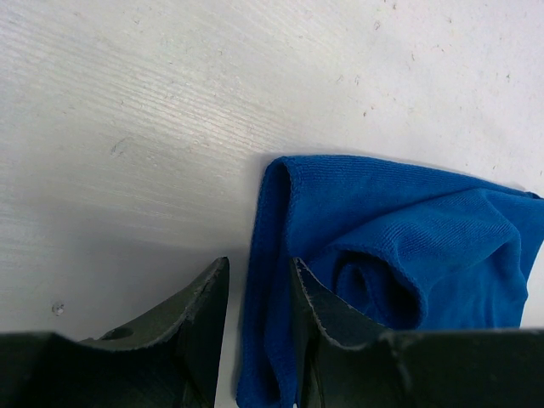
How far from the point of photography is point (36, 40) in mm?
99

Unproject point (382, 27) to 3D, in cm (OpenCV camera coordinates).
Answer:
(5.5, -9.4, 17.3)

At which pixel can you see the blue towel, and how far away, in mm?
(399,221), 167 mm

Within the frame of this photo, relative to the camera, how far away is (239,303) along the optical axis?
0.16 meters

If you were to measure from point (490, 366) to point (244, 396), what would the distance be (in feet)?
0.53

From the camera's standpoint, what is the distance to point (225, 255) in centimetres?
15.1

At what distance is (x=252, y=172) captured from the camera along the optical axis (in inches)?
5.86

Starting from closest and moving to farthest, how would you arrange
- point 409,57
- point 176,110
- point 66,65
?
1. point 66,65
2. point 176,110
3. point 409,57

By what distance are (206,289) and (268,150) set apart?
0.07 m

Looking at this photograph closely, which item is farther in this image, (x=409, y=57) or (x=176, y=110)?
(x=409, y=57)

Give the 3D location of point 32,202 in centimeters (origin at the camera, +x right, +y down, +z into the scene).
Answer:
(-8.0, -0.1, 10.7)

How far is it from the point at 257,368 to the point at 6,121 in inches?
5.72

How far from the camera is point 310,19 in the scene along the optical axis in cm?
14.9

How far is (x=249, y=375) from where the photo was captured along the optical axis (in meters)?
0.17

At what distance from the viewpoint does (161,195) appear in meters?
0.13

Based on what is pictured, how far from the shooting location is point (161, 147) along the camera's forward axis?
12.5cm

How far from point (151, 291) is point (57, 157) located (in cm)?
6.1

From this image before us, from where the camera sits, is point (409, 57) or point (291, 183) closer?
point (291, 183)
